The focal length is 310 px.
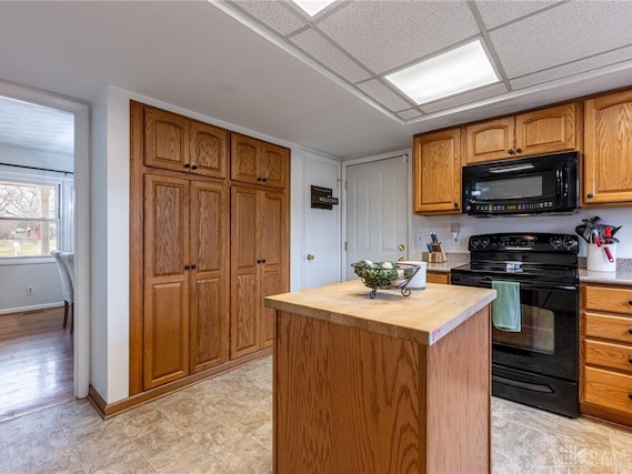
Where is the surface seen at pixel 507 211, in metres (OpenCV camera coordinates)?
(1.53, -0.21, 2.49)

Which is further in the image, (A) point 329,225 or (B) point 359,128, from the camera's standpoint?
(A) point 329,225

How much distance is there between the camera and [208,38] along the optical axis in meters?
1.60

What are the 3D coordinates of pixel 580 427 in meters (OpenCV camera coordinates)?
(1.63, 1.18, 1.92)

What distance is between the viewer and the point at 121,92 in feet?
7.05

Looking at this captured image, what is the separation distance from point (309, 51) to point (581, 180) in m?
2.08

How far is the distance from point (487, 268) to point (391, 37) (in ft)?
5.98

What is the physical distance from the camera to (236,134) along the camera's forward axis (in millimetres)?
2863

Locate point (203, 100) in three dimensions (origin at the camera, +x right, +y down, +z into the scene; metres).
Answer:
(-0.83, -1.01, 2.34)

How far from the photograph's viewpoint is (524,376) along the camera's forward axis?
218 cm

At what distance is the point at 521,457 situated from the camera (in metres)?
1.68

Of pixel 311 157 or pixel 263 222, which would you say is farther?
pixel 311 157

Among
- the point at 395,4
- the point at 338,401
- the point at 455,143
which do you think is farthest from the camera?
the point at 455,143

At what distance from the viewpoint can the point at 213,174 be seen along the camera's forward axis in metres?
2.67

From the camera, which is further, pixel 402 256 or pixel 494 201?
pixel 402 256

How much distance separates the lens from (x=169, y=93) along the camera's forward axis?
223 cm

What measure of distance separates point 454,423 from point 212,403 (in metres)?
1.80

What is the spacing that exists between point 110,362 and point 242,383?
0.97 metres

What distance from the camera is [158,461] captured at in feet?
5.51

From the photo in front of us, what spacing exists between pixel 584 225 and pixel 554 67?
4.00ft

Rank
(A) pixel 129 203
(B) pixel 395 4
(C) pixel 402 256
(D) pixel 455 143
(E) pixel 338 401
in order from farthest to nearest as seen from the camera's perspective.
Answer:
(C) pixel 402 256, (D) pixel 455 143, (A) pixel 129 203, (B) pixel 395 4, (E) pixel 338 401

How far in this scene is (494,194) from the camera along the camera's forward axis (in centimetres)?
257

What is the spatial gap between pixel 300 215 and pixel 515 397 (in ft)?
8.19
